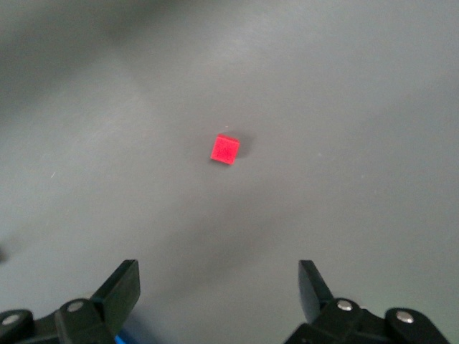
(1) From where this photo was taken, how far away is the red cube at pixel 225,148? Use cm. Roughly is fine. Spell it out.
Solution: forty-three centimetres
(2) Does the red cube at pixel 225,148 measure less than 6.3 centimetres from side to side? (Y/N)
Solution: Y
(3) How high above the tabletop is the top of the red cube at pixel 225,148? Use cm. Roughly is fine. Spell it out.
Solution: three centimetres
